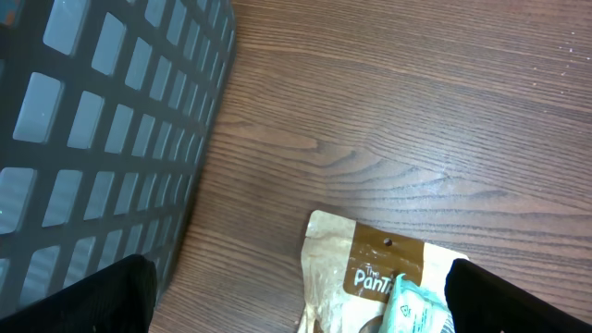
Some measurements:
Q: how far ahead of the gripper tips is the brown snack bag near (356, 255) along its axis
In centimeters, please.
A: The brown snack bag near (356, 255): 13.8 cm.
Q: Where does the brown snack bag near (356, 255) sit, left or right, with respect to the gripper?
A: Easy: right.
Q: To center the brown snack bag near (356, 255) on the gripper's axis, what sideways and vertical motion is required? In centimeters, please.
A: Move the gripper 5.4 cm to the right and 11.9 cm down.
